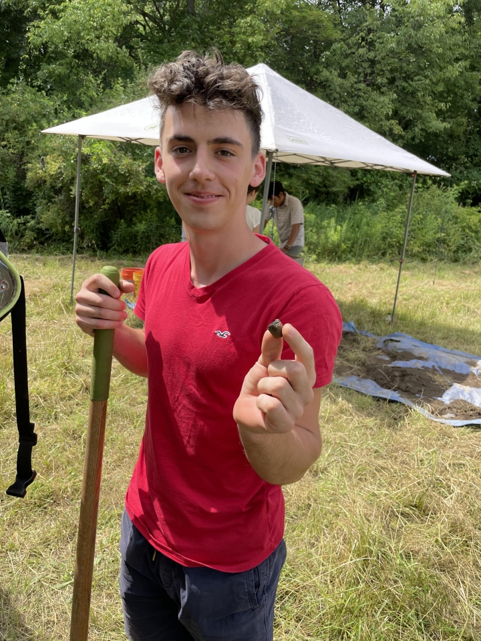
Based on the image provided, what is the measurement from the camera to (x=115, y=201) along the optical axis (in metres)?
11.3

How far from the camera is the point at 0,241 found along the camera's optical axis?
1078 mm

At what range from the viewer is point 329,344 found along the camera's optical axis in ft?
3.78

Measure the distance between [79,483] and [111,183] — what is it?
789 centimetres

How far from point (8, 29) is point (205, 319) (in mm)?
18454

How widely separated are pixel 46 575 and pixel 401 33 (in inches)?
738

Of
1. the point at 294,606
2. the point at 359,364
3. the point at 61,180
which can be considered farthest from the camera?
the point at 61,180

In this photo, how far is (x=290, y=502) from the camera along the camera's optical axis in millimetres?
3338

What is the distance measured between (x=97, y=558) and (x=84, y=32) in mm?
14265

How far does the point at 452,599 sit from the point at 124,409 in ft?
9.00

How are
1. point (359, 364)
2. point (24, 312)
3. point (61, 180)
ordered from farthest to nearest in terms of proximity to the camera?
point (61, 180) > point (359, 364) > point (24, 312)

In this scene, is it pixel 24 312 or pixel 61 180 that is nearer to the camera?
pixel 24 312

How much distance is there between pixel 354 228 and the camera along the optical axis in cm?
1348

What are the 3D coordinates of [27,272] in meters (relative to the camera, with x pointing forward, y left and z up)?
(8.55, 3.47, 0.79)

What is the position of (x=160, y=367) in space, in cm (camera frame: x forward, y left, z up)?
(137, 21, -12)

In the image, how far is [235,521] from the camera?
127cm

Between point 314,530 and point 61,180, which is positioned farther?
point 61,180

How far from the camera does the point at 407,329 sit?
738 cm

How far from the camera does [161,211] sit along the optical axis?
12109 millimetres

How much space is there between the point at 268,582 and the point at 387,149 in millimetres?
6399

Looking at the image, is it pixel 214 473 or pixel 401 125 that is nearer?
pixel 214 473

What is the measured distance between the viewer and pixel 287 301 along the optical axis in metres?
1.17

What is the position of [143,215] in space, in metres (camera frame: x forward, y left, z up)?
(11.56, 2.13, 2.32)
